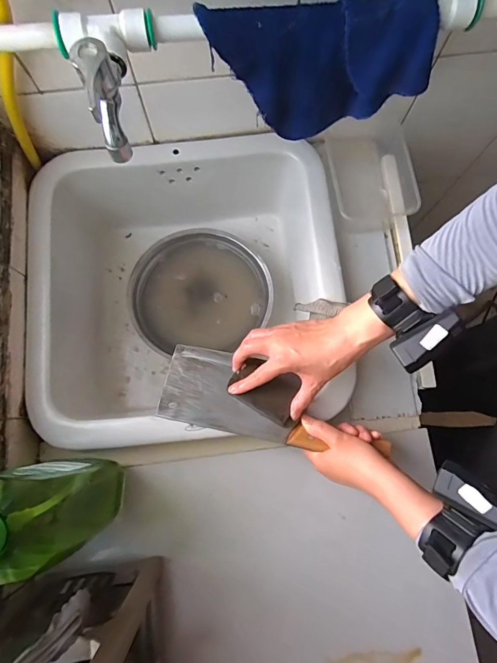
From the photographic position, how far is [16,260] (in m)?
0.53

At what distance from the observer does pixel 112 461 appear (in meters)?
0.51

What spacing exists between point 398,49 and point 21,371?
57.4 centimetres

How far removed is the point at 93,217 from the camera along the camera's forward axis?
0.69 metres

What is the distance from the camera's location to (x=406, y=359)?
15.00 inches

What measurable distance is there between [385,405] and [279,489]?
0.20 meters

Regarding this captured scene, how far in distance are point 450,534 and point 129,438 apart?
0.37 metres

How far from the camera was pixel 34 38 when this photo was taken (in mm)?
350

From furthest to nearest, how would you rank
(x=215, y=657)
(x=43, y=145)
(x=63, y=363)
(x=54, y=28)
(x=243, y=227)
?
(x=243, y=227) → (x=63, y=363) → (x=43, y=145) → (x=215, y=657) → (x=54, y=28)

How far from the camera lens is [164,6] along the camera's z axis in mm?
402

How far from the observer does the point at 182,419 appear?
19.68 inches

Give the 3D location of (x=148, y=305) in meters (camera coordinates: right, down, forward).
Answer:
(-0.171, -0.044, 0.656)

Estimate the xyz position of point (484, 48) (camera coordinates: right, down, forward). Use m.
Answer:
(0.320, -0.385, 0.518)

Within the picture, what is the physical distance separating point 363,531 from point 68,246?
645mm

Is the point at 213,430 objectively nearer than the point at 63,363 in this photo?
Yes

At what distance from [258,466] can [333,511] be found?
0.383ft

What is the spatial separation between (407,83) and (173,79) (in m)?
0.28

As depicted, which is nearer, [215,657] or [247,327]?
[215,657]

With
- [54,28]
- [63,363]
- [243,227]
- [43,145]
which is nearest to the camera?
[54,28]

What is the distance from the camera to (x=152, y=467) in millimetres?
524

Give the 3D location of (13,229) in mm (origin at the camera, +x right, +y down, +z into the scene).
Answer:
(-324, -141, 527)

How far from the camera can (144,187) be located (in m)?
0.63

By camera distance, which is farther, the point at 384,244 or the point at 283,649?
the point at 384,244
